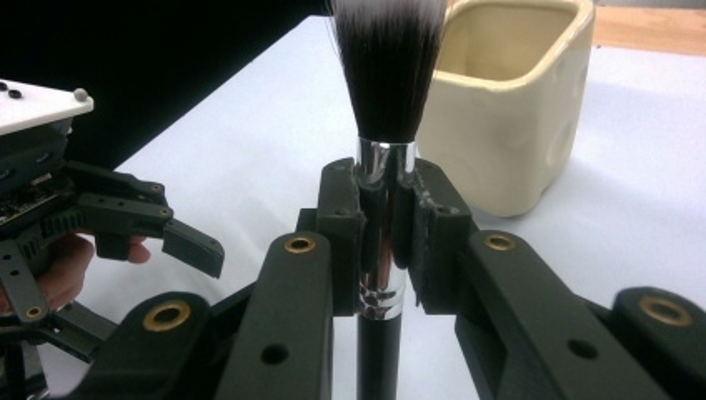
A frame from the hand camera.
Q1. Okay, the ferrule at x=383, y=225 versus the spot at x=242, y=215: which one's closer to the camera? Reply in plain English.
A1. That's the ferrule at x=383, y=225.

Q2. distance camera the spot at x=558, y=117
Measure in m. Reply in plain English.
A2. 0.189 m or so.

Q3. Estimate the depth separation of the spot at x=247, y=252 relative to the spot at x=44, y=100. Measure in m. Reply in plain English.
A3. Around 0.120 m, I think.

Q4. How far back from the lens is the spot at x=185, y=130? Measure in m. Reply in plain English.
A4. 0.452 m, roughly.

Q5. Which is farther out, the spot at x=613, y=80 or the spot at x=382, y=334? Reply in plain English.
A5. That would be the spot at x=613, y=80.

Q6. So how far is the ferrule at x=383, y=225 from the spot at x=44, y=100? Measure in m. Reply in plain English.
A6. Looks like 0.188 m.

